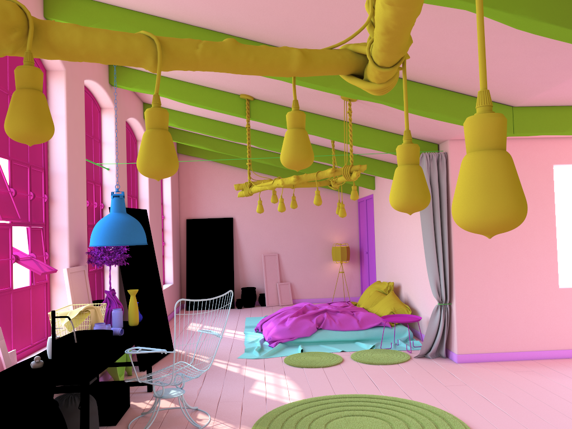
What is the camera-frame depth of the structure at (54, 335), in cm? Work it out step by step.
Edges: (52, 310), (52, 360)
True size across the line of sight ≈ 39.4 cm
Size in pixels = 360 − 310 = 50 px
Focal length ≈ 500 px
Depth = focal length × true size / size in pixels = 500 × 39.4 / 50 = 394.0 cm
